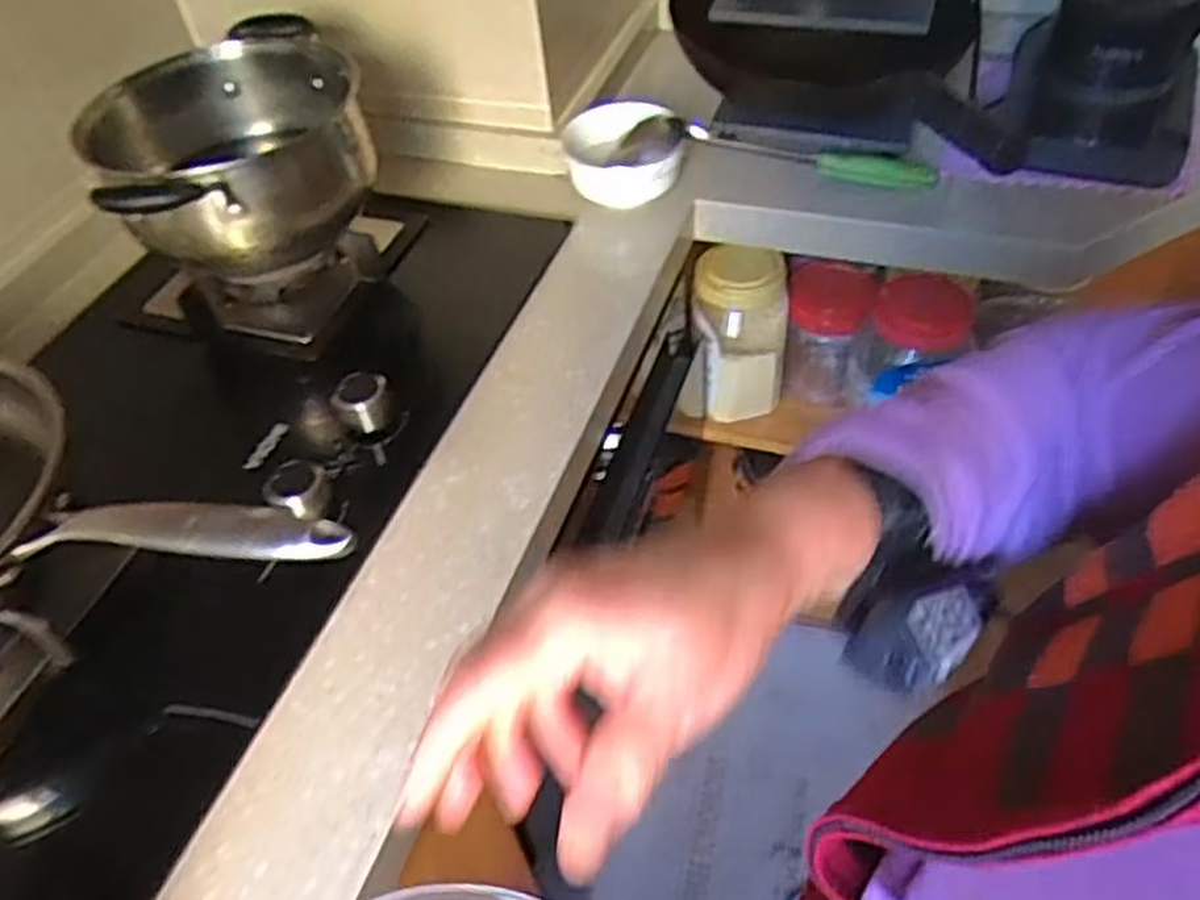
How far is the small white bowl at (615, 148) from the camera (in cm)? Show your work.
Edge pixels: (561, 145), (686, 145)
Physical size ≈ 12.9 cm
Size in the image = 686 - 561 = 125 px
Focal length ≈ 900 px
Distance = focal length * physical size / size in the image = 900 * 12.9 / 125 = 92.9 cm
